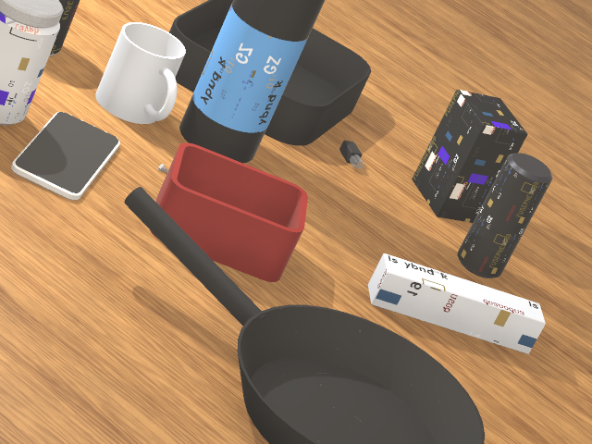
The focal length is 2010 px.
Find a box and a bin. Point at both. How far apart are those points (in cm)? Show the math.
Box: at (455, 303), depth ~ 202.7 cm
Bin: at (228, 224), depth ~ 195.0 cm
Difference across the image ~ 23.9 cm
Depth difference = 202.7 - 195.0 = 7.7 cm
Distance = sqrt(difference across the image**2 + depth difference**2) = sqrt(23.9**2 + 7.7**2) = 25.1 cm
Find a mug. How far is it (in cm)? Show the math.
Pixel: (141, 74)
Opposite edges: (126, 120), (162, 29)
Span in pixels = sqrt((162 - 126)**2 + (120 - 29)**2) = 98 px
Real span ~ 10.9 cm
Depth = focal length * real span / span in pixels = 2010 * 10.9 / 98 = 223.6 cm
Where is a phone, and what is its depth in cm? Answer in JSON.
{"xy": [66, 155], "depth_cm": 201.2}
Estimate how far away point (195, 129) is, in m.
2.15
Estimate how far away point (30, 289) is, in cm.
179.9
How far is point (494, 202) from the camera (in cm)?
213.3
